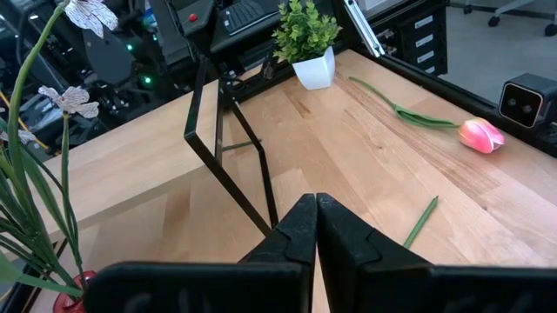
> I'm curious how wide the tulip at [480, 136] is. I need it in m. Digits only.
0.042
